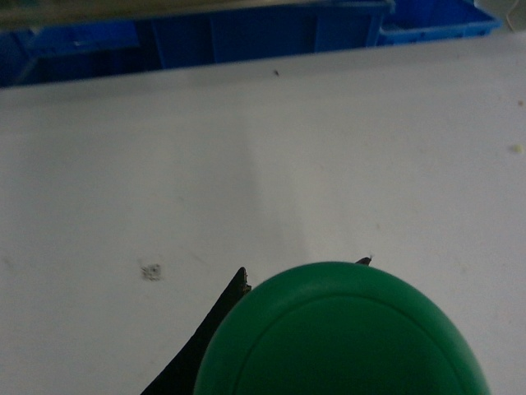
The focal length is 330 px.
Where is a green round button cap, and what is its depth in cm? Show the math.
Position in the image: (331, 328)
Edge pixels: (218, 328), (455, 328)
Apparent size = 455 − 218 = 237 px
True size ≈ 5.0 cm
Depth = focal length × true size ÷ apparent size = 330 × 5.0 ÷ 237 = 7.0 cm
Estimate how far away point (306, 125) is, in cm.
31.3
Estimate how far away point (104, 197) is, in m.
0.277
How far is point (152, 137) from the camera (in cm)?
31.0
